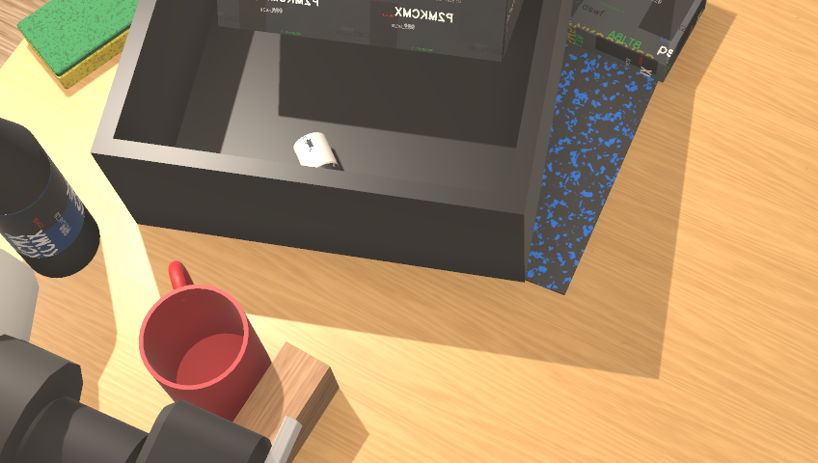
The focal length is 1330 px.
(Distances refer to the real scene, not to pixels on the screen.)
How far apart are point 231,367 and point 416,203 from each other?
6.40 inches

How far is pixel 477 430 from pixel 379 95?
28.0 cm

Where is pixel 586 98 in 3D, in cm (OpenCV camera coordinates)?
(13.7, -10.3, 102.9)

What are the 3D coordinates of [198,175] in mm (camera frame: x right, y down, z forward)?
(-144, -39, 909)

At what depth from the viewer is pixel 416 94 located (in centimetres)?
104.2

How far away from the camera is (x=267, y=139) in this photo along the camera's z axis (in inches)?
40.81

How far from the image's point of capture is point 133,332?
98.4cm

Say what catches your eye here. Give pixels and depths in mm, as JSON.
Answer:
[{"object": "mug", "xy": [202, 346], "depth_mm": 970}]

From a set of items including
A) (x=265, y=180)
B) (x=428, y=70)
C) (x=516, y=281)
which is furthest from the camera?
(x=428, y=70)

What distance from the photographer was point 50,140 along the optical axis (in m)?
1.056

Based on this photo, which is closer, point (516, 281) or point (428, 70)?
point (516, 281)

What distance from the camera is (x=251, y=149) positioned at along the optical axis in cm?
103.4

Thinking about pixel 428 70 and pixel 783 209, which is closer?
pixel 783 209

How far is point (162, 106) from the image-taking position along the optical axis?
3.282 feet

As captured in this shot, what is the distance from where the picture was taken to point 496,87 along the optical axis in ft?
3.407

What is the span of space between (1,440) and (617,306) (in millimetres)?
519

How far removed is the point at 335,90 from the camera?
1.049 metres

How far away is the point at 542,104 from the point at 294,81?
0.244 m
